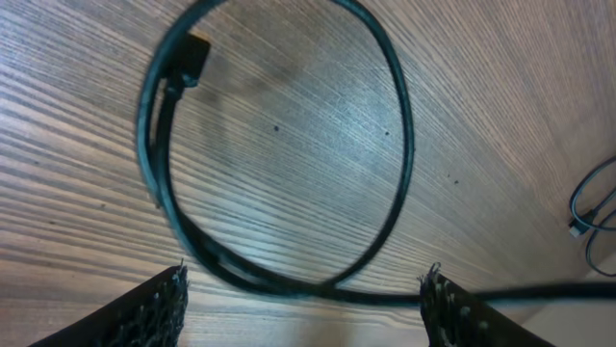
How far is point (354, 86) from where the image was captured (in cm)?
20.2

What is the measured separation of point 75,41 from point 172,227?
0.12 meters

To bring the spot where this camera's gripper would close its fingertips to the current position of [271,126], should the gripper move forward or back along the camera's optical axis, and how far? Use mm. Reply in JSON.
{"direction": "forward", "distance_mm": 102}

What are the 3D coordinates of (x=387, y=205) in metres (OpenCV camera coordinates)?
(0.073, 0.029, 0.287)

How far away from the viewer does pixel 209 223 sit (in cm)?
22.3

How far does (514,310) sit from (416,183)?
1.932 ft

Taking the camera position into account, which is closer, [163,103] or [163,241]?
[163,103]

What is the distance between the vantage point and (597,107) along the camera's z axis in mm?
326

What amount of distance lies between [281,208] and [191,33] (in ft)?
0.44

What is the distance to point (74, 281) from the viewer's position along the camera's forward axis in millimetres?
210

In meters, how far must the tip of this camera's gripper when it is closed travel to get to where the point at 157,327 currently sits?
0.04

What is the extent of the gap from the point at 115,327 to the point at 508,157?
14.01 inches

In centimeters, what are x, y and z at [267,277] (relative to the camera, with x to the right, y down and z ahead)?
(-3.7, 9.3, 28.2)

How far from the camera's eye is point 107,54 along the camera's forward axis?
14.4cm

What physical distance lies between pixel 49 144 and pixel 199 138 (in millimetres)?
73

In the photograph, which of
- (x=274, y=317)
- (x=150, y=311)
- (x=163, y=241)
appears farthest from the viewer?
(x=274, y=317)

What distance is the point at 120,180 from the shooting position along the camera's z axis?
181mm

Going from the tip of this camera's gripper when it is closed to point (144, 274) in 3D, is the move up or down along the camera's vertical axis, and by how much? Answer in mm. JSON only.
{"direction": "down", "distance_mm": 40}

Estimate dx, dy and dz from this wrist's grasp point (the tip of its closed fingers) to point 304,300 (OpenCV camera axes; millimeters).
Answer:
(-3, 98, 233)

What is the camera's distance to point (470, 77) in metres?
0.23

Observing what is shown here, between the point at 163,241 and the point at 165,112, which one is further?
the point at 163,241

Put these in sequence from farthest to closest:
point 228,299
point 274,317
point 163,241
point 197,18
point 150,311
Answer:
point 274,317 → point 228,299 → point 163,241 → point 197,18 → point 150,311

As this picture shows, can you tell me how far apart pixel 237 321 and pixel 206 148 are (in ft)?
0.65

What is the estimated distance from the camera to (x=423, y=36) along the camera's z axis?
199mm

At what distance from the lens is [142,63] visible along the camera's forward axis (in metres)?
0.15

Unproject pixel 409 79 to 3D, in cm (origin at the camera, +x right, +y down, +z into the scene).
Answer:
(7.0, -6.6, 21.6)

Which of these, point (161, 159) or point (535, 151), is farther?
point (535, 151)
